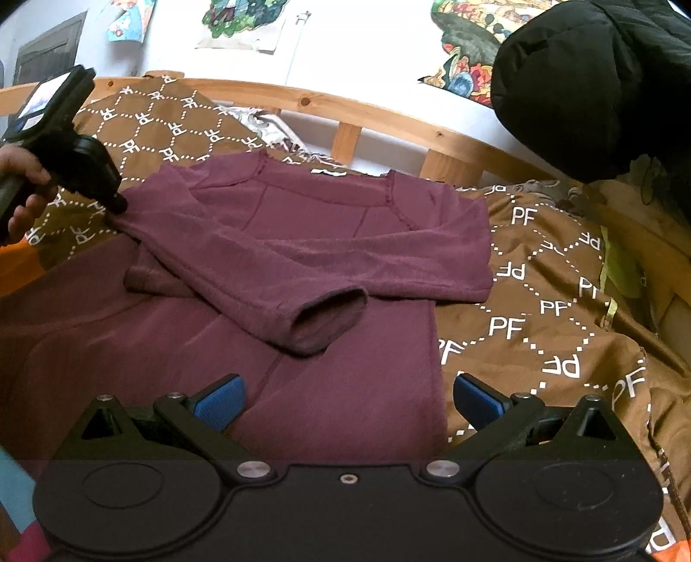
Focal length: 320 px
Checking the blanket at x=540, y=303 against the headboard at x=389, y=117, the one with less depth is the blanket.
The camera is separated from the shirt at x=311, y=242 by 33.9 cm.
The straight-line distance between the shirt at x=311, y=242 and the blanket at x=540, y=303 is 25.0 cm.
